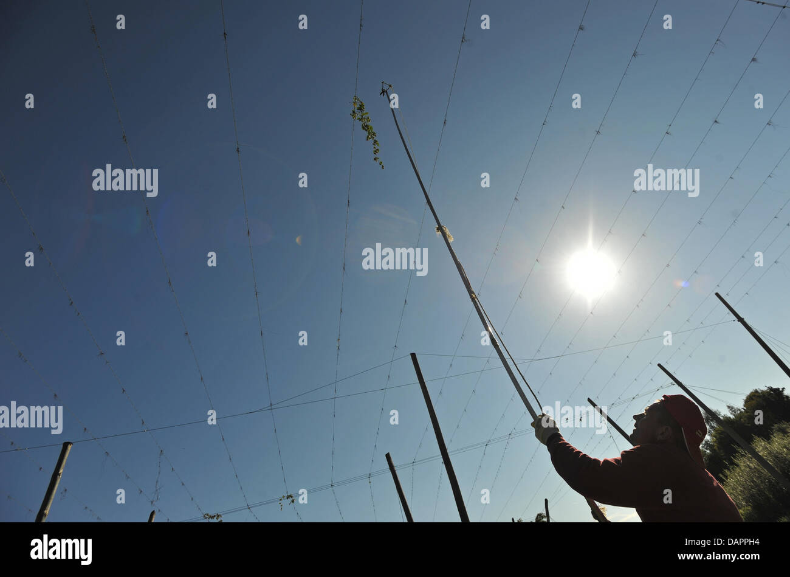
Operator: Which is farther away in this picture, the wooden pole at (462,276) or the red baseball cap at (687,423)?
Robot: the wooden pole
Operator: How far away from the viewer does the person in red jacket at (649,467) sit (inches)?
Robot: ~50.0 inches
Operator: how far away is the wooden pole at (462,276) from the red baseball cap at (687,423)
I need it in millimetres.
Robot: ~1570 millimetres
